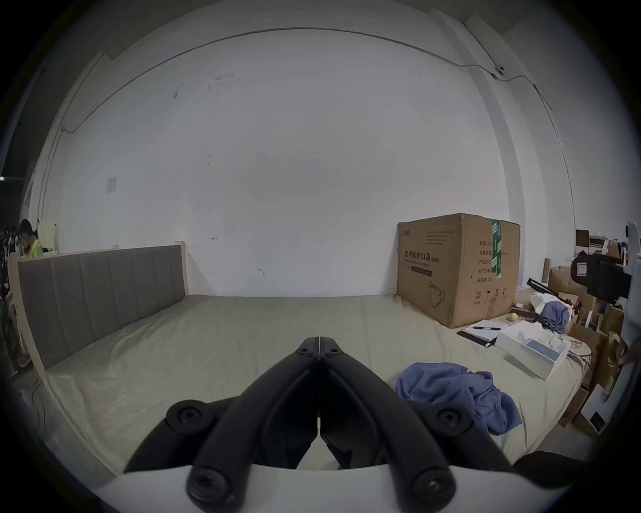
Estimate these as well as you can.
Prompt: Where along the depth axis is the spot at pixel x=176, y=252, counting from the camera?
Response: I'd estimate 103.4 centimetres.

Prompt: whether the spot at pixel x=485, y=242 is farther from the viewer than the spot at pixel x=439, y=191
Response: nope

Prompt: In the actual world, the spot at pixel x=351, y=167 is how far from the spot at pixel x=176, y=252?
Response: The distance is about 131.8 centimetres.

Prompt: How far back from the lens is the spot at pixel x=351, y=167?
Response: About 118.5 centimetres from the camera.

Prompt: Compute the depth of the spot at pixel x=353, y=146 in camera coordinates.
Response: Approximately 117.1 centimetres.

